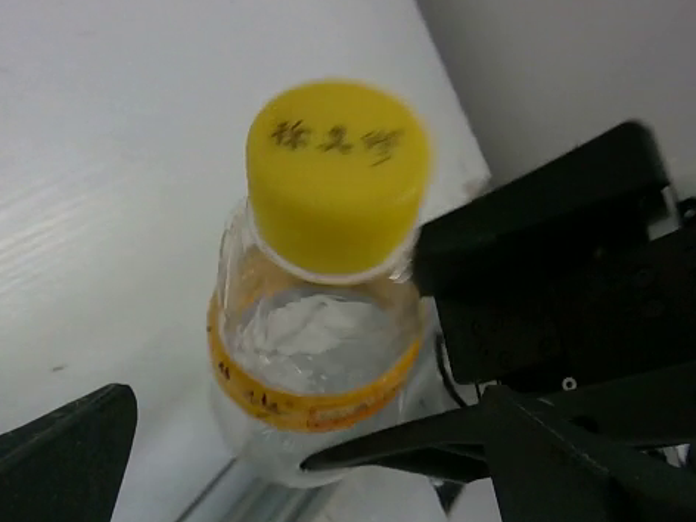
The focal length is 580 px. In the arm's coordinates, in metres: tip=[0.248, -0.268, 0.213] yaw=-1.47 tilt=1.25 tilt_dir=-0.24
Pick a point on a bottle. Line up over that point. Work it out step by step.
Bottle: pixel (316, 319)
Going straight down, the gripper lands at: (37, 432)
Offset right in the picture ≈ 0.009 m
Offset up in the picture ≈ 0.023 m
Picture right, in the arm's axes = (cos(yaw), sin(yaw)) = (cos(-1.47), sin(-1.47)) = (0.101, -0.995)
Picture up, in the arm's axes = (-sin(yaw), cos(yaw)) = (0.995, 0.101)
Move = offset right × picture right + offset up × picture up = 0.009 × (0.101, -0.995) + 0.023 × (0.995, 0.101) = (0.024, -0.007) m
Target = tip + move = (0.248, -0.268) + (0.024, -0.007) = (0.272, -0.275) m
Distance to move = √(0.024² + (-0.007)²) = 0.025 m
Lined up already (within 0.02 m)? 0.025 ≥ 0.02, so no
